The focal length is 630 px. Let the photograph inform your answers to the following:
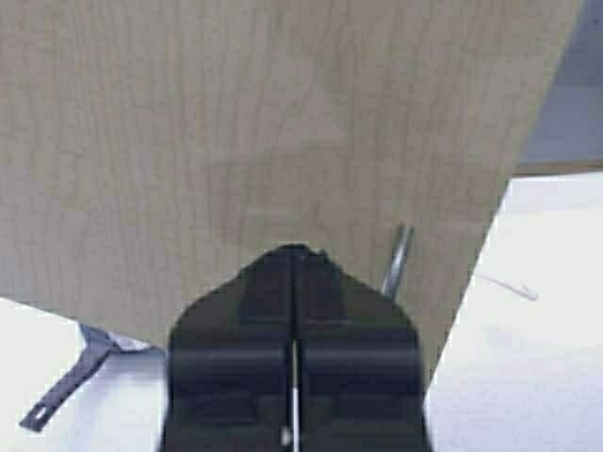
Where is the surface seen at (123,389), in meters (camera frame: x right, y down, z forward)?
(-0.231, 0.184, 0.789)

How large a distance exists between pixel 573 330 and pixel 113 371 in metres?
0.672

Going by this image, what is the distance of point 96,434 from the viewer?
0.736m

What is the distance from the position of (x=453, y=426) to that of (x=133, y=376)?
41.5cm

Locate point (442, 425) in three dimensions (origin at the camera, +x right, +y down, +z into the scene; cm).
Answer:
(17.1, 23.0, 79.3)

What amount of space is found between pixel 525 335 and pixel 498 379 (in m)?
0.107

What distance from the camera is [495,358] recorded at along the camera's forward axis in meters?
0.891

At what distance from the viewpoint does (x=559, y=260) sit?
1085 millimetres

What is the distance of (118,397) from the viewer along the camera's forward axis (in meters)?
0.780

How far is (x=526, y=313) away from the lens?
3.187 ft

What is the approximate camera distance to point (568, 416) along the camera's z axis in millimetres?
822

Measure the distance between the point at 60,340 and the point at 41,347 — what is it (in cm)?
2.5

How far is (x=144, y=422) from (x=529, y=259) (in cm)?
69.0

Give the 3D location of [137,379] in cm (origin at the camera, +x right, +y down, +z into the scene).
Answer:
(-21.8, 17.5, 80.2)

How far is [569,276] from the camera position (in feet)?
3.455

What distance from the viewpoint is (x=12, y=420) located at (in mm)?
741

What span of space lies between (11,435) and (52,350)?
0.130 m

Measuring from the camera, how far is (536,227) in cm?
115.4
